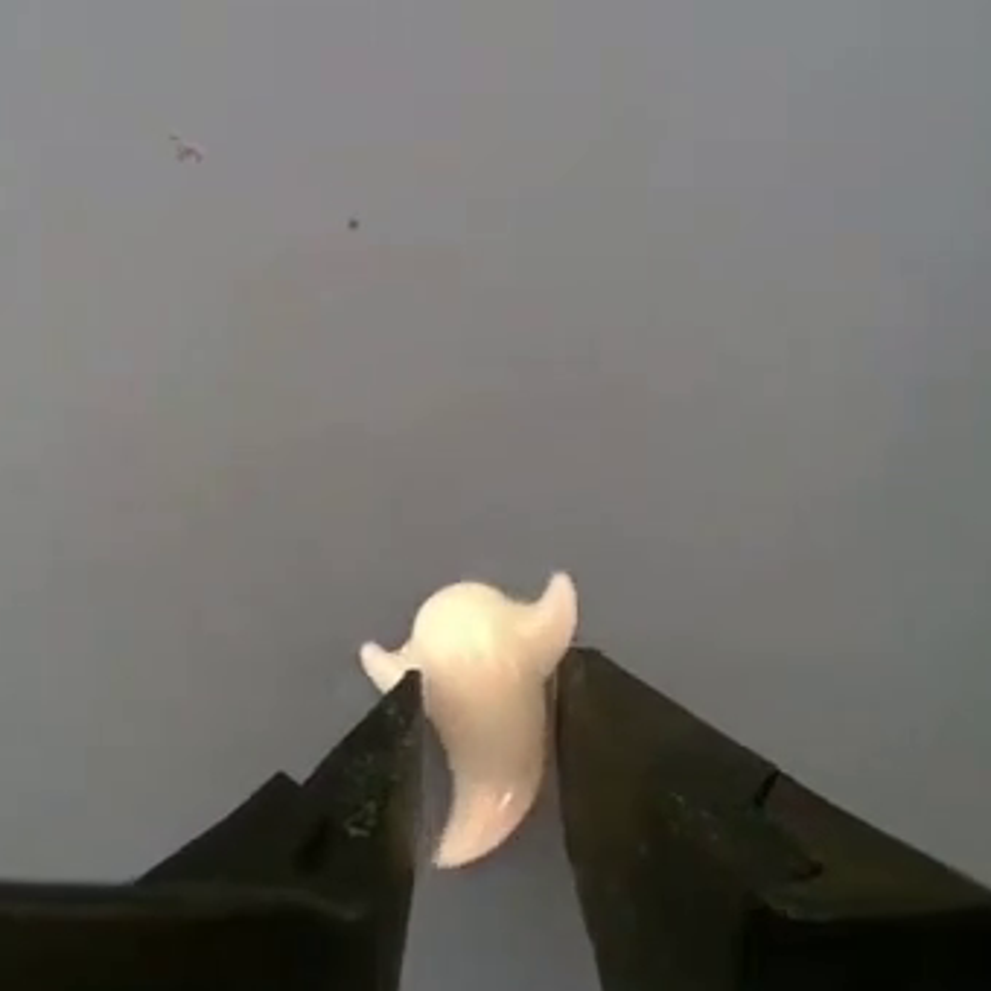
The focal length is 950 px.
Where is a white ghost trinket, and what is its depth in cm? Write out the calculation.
Pixel: (488, 645)
Edges: (453, 584), (532, 800)
Apparent size = √((532 - 453)² + (800 - 584)²) = 230 px
Physical size ≈ 2.9 cm
Distance from the camera = focal length · physical size / apparent size = 950 · 2.9 / 230 = 12.0 cm
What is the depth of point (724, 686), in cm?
12.2
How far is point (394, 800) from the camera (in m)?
0.072
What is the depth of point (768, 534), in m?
0.126
